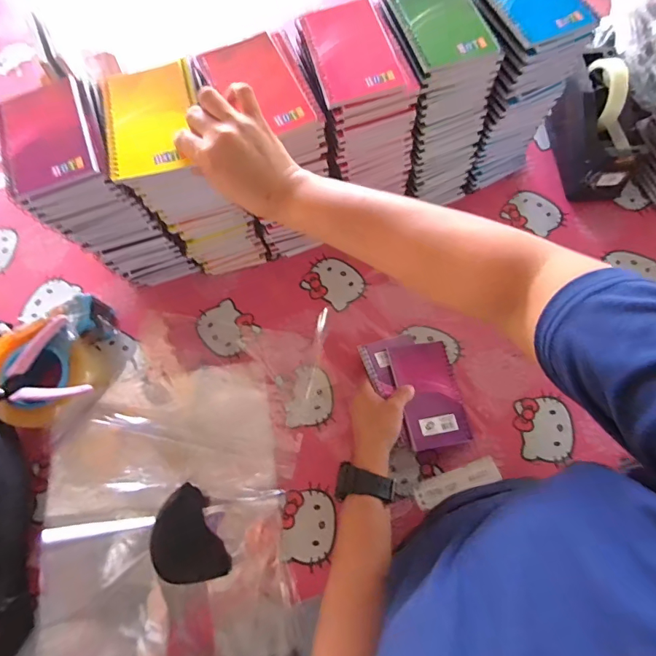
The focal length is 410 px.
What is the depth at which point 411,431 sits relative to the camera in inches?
19.28

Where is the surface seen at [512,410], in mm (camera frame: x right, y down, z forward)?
(235, 106, 522)

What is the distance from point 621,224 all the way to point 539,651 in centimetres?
59.6

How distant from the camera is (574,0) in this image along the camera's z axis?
0.430m

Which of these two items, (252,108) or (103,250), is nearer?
(252,108)

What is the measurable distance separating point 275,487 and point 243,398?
117 millimetres

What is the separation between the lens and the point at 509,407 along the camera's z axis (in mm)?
524

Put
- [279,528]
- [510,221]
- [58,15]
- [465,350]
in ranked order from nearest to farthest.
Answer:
1. [279,528]
2. [465,350]
3. [510,221]
4. [58,15]

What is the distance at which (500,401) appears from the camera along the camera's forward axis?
20.77 inches

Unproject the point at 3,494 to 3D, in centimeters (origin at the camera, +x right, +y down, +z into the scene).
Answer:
(-35.1, 18.0, 44.1)

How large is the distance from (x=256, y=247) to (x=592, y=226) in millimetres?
489

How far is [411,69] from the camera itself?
16.47 inches

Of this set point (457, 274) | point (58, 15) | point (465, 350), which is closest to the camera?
point (457, 274)

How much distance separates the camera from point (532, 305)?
0.941 ft

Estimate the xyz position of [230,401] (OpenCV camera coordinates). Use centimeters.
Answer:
(-12.6, 9.5, 52.8)

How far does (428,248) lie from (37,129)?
41.9 centimetres

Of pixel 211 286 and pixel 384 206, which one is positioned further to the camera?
pixel 211 286

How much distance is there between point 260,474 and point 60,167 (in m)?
0.391

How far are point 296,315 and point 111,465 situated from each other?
29.3 centimetres

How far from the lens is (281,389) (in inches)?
21.00

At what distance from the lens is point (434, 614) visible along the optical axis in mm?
251

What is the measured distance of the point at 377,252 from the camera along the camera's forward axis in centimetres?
34.1

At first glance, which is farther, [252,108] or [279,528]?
[279,528]
